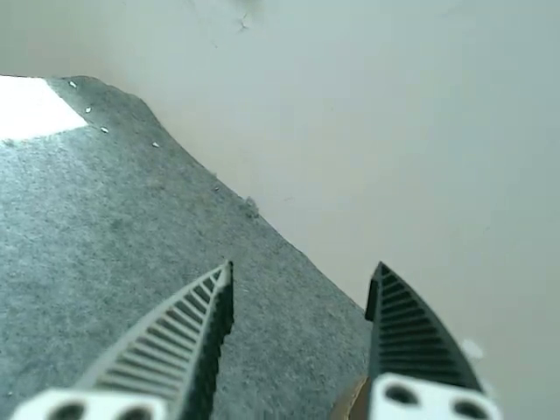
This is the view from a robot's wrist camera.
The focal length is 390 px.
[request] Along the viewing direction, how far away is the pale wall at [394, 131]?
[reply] 19.8 inches.
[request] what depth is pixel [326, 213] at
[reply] 22.6 inches.
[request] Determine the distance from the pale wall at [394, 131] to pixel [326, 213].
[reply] 5.8 inches.
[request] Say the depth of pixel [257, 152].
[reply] 23.6 inches.
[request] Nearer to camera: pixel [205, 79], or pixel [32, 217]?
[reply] Pixel [32, 217].
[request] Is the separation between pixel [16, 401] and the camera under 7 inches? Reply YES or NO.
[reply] NO.
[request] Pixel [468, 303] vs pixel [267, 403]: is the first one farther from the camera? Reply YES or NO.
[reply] YES.
